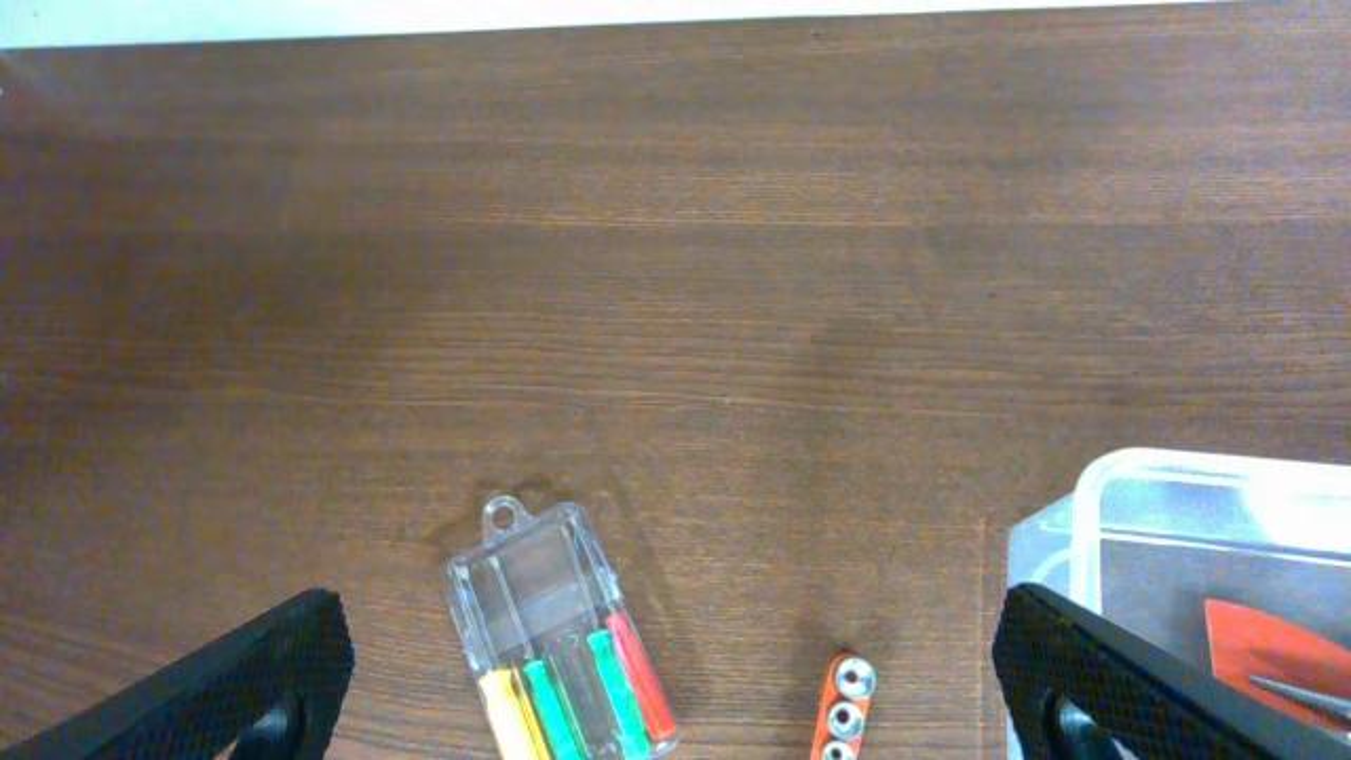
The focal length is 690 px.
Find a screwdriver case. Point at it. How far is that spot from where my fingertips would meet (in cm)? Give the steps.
Where the fingertips would meet: pixel (670, 625), depth ≈ 9.5 cm
Screwdriver case: pixel (571, 687), depth ≈ 29.8 cm
Forward = object depth - fingertip depth = 29.8 - 9.5 = 20.3 cm
Right of the fingertips ≈ -4.5 cm
Down from the fingertips ≈ 9.9 cm
Straight-line distance = √(forward² + right² + down²) = √(20.3² + (-4.5)² + 9.9²) = 23.0 cm
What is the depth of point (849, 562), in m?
0.311
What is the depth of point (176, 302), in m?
0.396
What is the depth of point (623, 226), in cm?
38.2
